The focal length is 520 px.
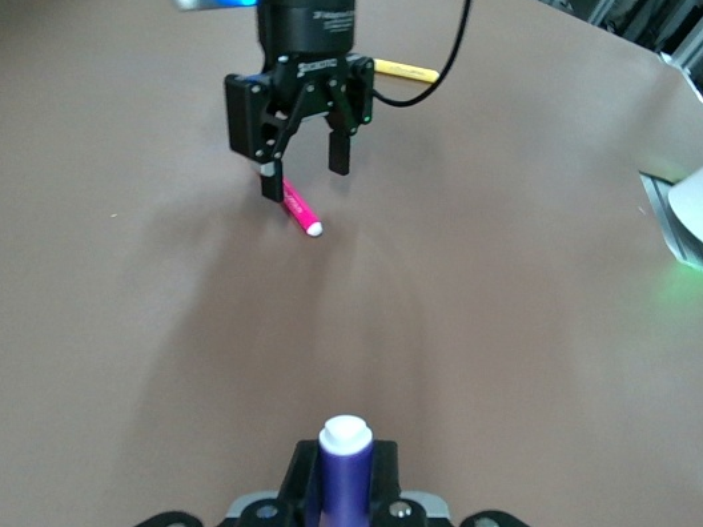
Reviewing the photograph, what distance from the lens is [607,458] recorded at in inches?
16.90

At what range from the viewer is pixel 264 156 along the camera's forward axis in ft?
1.376

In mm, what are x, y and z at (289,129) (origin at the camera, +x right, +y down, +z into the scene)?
(-48, -104, 407)

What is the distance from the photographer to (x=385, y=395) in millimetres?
408

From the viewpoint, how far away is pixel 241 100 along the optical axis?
38.7 centimetres

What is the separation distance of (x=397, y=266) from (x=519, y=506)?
0.778 ft

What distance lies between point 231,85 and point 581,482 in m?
0.415

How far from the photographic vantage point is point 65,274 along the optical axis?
399 millimetres

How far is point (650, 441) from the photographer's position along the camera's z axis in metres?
0.455

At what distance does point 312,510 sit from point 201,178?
1.383 ft

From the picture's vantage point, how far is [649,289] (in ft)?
2.000

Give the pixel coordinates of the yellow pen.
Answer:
(409, 73)

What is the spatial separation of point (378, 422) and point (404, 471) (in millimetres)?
41

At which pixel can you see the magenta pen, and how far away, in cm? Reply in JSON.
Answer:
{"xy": [302, 209], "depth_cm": 49.5}

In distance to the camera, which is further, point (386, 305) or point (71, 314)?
point (386, 305)

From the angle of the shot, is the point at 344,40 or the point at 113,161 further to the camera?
the point at 113,161

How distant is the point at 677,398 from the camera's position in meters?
0.500

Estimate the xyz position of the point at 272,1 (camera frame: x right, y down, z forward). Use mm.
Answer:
(-56, -185, 372)

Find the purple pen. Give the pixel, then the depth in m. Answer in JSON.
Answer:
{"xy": [345, 491], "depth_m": 0.143}

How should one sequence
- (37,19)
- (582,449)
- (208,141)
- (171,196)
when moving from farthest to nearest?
(37,19) > (208,141) > (171,196) > (582,449)
